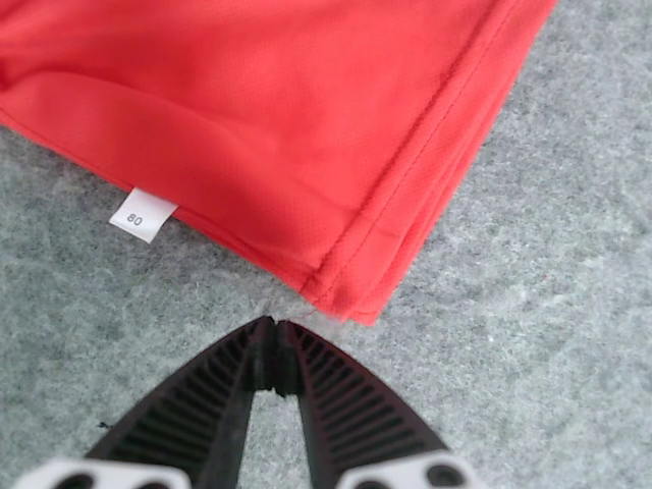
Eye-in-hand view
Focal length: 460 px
| width of the white tag at pixel (142, 216) | 1.6 cm |
